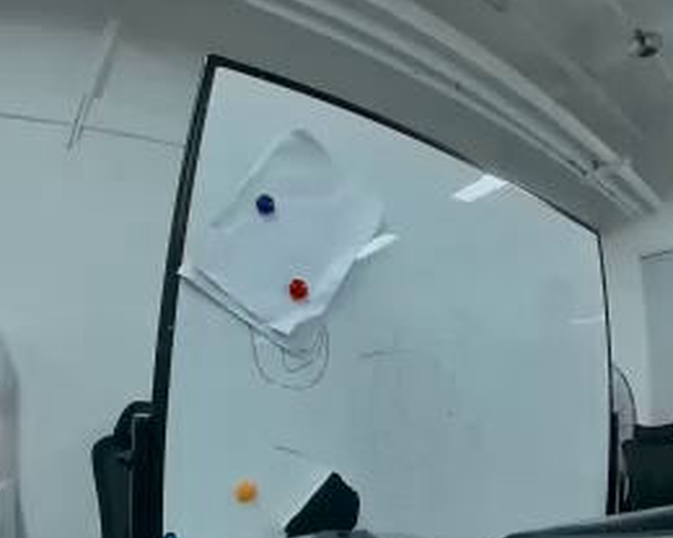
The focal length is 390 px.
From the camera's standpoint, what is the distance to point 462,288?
764mm

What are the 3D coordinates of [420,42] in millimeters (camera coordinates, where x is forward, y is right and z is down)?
(1849, 409, -1135)

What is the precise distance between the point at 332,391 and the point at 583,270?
90.8 centimetres

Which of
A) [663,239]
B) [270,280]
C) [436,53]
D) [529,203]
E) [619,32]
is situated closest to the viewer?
[270,280]

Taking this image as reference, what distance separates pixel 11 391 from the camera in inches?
40.74

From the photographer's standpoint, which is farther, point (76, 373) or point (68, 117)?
point (68, 117)

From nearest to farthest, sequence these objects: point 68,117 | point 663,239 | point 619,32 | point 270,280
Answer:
point 270,280, point 68,117, point 619,32, point 663,239

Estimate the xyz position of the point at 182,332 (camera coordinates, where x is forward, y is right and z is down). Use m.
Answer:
(0.488, -0.203, 0.079)

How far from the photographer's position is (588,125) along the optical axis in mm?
2909

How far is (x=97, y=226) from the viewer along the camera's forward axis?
4.464ft

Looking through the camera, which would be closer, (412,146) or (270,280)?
(270,280)

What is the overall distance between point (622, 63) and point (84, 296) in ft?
11.732

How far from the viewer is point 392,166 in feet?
2.482

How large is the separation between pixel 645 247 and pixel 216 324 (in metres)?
3.649

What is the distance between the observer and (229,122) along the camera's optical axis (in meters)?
0.607

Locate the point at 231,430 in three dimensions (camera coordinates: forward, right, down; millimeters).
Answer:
(480, -142, 214)

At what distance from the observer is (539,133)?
7.406 feet

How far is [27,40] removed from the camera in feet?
4.626

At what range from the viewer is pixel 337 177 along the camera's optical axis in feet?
2.221

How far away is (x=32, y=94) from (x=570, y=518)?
94.57 inches

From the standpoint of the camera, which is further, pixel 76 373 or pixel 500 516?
pixel 76 373

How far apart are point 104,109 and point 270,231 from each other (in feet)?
4.638

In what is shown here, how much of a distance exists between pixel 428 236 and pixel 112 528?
1.241 meters
